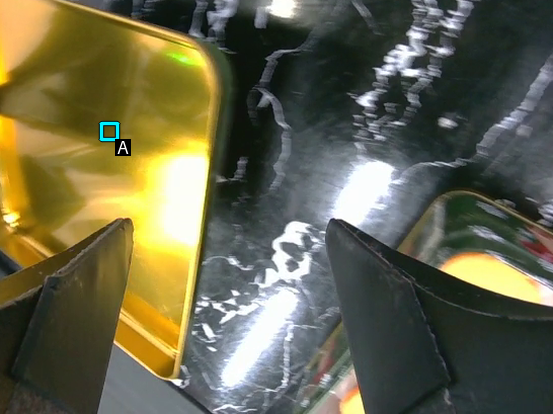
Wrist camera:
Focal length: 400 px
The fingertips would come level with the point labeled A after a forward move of 89 mm.
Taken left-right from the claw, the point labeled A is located 71 mm to the left.
